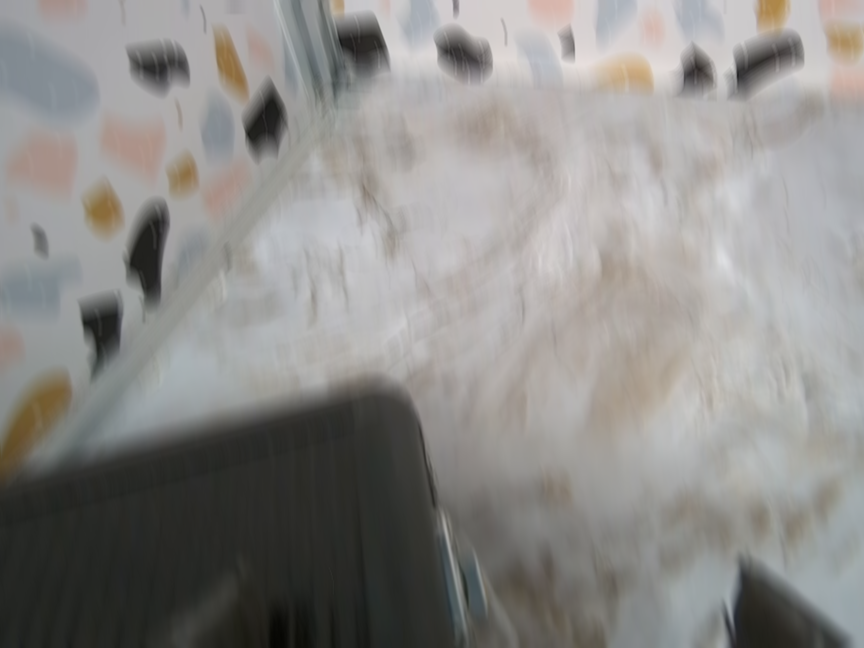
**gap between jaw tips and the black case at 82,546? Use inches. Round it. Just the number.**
4

